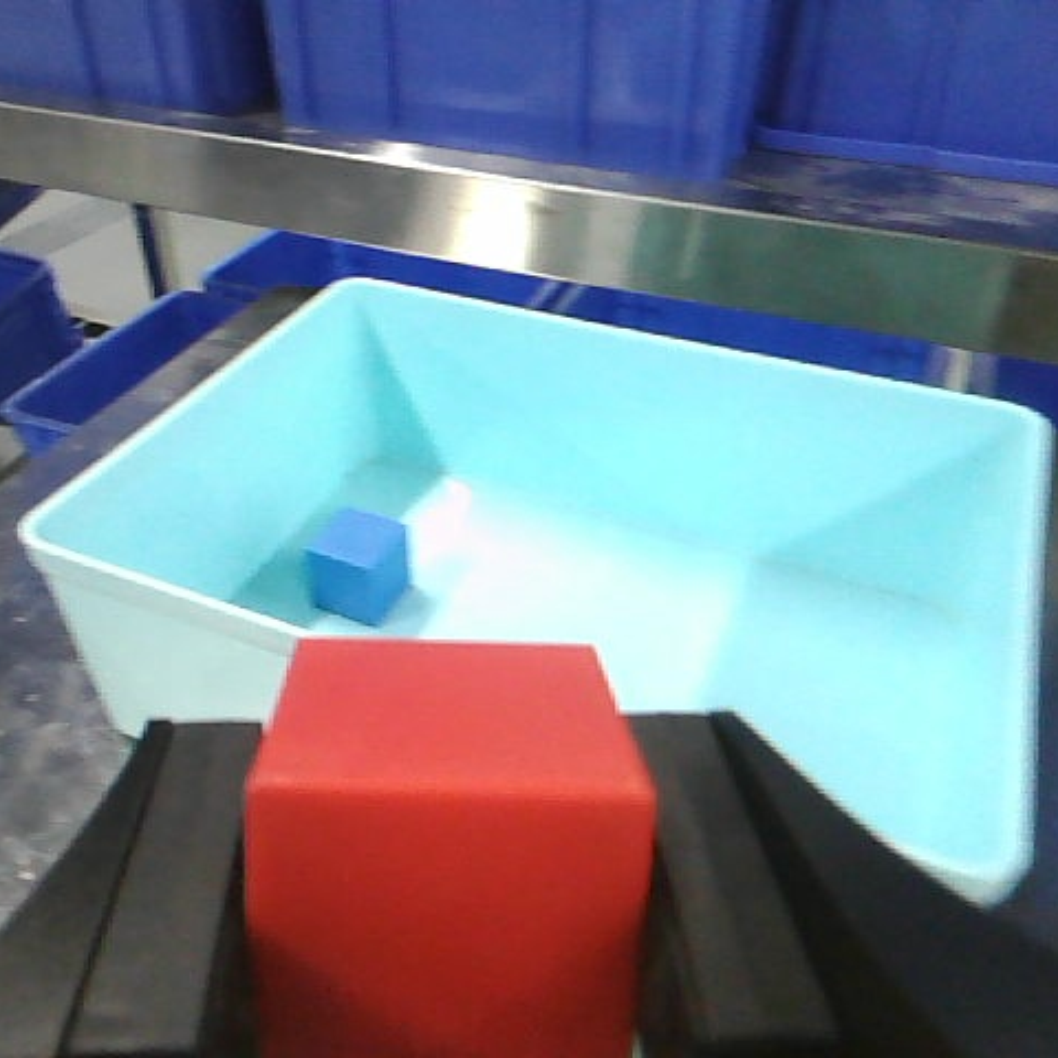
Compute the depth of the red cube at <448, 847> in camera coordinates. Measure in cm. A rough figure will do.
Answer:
around 9 cm
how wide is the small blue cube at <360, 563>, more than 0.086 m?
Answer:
nope
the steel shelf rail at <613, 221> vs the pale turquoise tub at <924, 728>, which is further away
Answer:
the steel shelf rail
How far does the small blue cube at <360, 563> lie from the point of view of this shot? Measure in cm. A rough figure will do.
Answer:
around 47 cm
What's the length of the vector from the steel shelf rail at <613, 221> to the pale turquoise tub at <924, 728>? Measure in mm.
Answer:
around 346 mm
